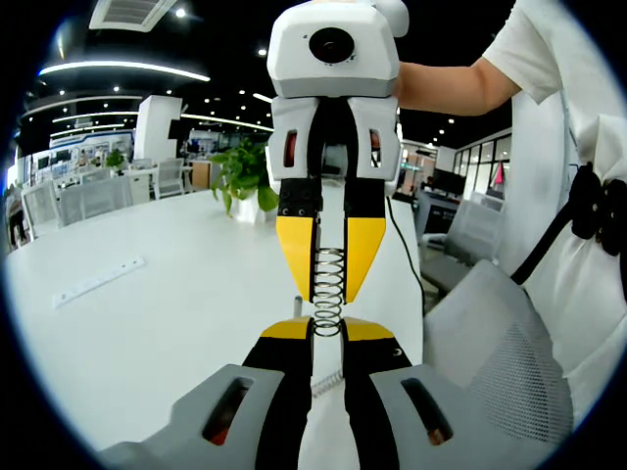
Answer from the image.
Would you say point x=164, y=148 or point x=422, y=202 is farther from the camera? Tell me briefly. -> It would be point x=164, y=148.
Depth reading at point x=284, y=245? Use feet. Tell me briefly. -> The camera is 0.4 feet from point x=284, y=245.
I want to know how far point x=250, y=233 is from point x=422, y=202. Use feet. Tell me briefly. -> Estimated: 9.3 feet.
Compute the norm of the vector from point x=403, y=211 to point x=428, y=297. Use feet. Tell me briefly. -> Roughly 2.3 feet in a straight line.
